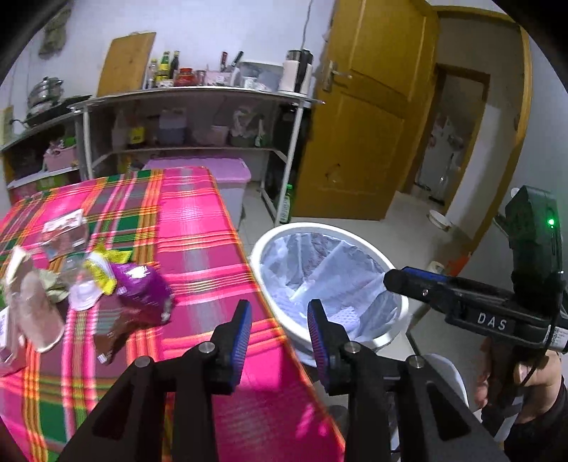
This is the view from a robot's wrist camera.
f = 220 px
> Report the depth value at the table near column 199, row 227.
11.0in.
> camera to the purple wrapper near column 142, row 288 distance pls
5.3in.
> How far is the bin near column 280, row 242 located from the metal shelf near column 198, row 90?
31.2in.
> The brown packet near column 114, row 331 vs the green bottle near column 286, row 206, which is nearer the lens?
The brown packet.
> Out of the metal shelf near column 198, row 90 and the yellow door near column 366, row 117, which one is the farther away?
The yellow door.
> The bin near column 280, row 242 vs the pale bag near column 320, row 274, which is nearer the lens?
The bin.
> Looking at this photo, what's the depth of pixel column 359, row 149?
46.5in.
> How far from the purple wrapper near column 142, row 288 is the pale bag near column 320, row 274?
13.6in.
